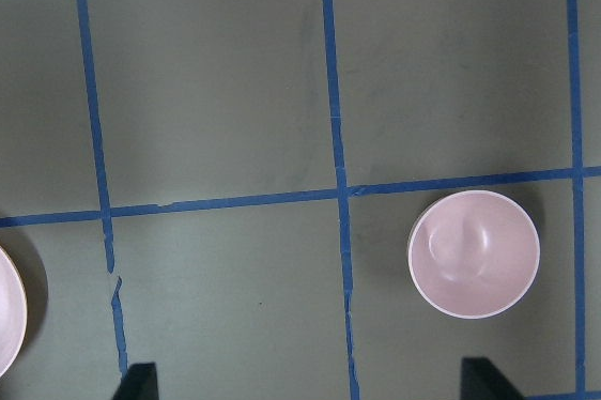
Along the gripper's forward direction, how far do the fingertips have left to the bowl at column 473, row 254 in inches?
Around 13.5 in forward.
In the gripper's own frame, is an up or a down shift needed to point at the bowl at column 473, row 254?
It's down.
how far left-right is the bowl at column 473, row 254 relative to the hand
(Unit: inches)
From here, 7.5 in to the right.
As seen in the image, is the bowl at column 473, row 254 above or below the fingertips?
In the image, the bowl at column 473, row 254 is above the fingertips.
